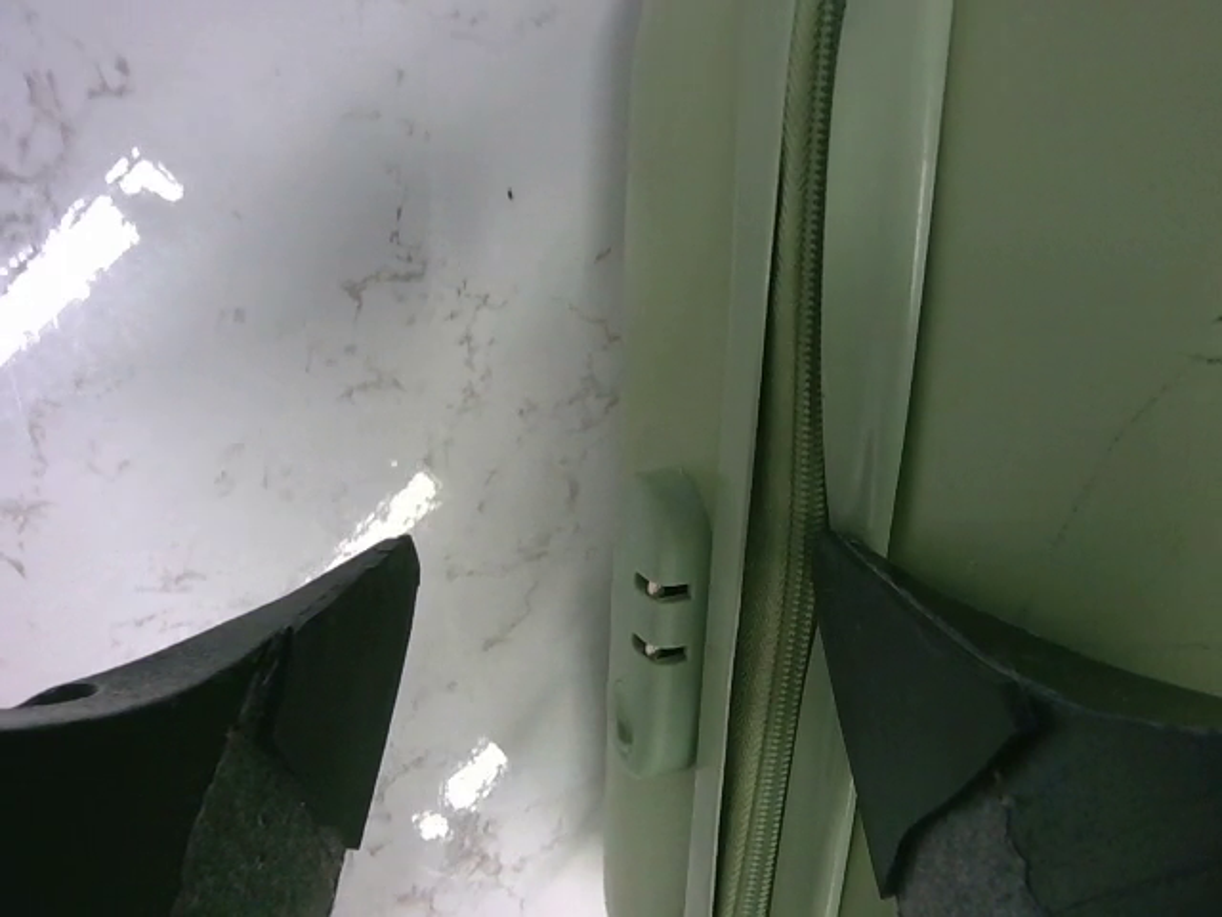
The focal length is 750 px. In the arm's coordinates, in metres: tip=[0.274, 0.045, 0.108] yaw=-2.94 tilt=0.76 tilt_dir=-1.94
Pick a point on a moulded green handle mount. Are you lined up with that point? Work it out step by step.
Moulded green handle mount: at (659, 593)
Going straight down, the gripper lands at: (469, 449)
Offset right in the picture ≈ 0.018 m
Offset up in the picture ≈ -0.017 m
Picture right, in the arm's axes = (cos(yaw), sin(yaw)) = (cos(-2.94), sin(-2.94)) = (-0.980, -0.200)
Picture up, in the arm's axes = (-sin(yaw), cos(yaw)) = (0.200, -0.980)
Move = offset right × picture right + offset up × picture up = 0.018 × (-0.980, -0.200) + (-0.017) × (0.200, -0.980) = (-0.021, 0.013) m
Goal = tip + move = (0.274, 0.045) + (-0.021, 0.013) = (0.253, 0.058) m
Length of the move = √((-0.021)² + 0.013²) = 0.025 m
Lined up (within 0.02 m)? 0.025 ≥ 0.02, so no
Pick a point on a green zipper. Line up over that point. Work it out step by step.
Green zipper: at (774, 640)
Going straight down, the gripper lands at: (469, 449)
Offset right in the picture ≈ 0.030 m
Offset up in the picture ≈ -0.019 m
Picture right, in the arm's axes = (cos(yaw), sin(yaw)) = (cos(-2.94), sin(-2.94)) = (-0.980, -0.200)
Picture up, in the arm's axes = (-sin(yaw), cos(yaw)) = (0.200, -0.980)
Move = offset right × picture right + offset up × picture up = 0.030 × (-0.980, -0.200) + (-0.019) × (0.200, -0.980) = (-0.033, 0.013) m
Goal = tip + move = (0.274, 0.045) + (-0.033, 0.013) = (0.241, 0.058) m
Length of the move = √((-0.033)² + 0.013²) = 0.035 m
Already lined up (within 0.02 m)? 0.035 ≥ 0.02, so no
